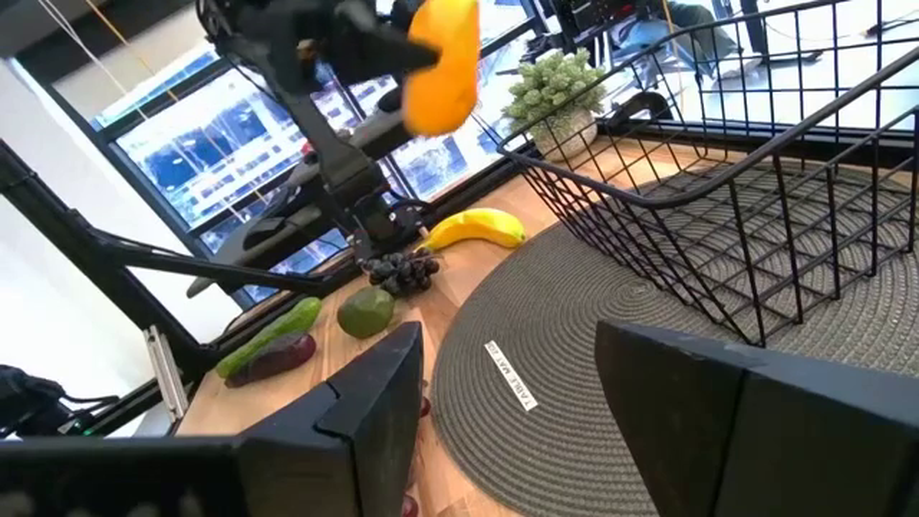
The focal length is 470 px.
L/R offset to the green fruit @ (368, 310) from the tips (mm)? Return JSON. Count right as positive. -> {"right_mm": -128}
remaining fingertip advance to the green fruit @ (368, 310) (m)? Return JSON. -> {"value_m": 0.381}
